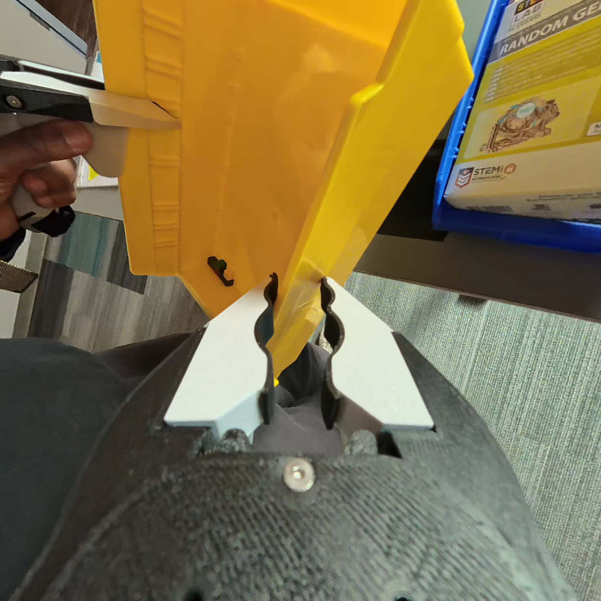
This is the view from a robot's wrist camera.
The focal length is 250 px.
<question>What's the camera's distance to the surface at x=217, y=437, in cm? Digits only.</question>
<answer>6.4</answer>
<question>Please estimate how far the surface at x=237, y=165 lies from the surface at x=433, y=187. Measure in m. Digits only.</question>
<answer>0.238</answer>
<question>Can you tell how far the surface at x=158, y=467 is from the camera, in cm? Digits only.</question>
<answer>5.4</answer>
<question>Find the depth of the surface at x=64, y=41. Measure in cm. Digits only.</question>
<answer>205.5</answer>
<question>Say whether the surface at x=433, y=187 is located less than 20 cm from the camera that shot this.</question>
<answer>Nope</answer>
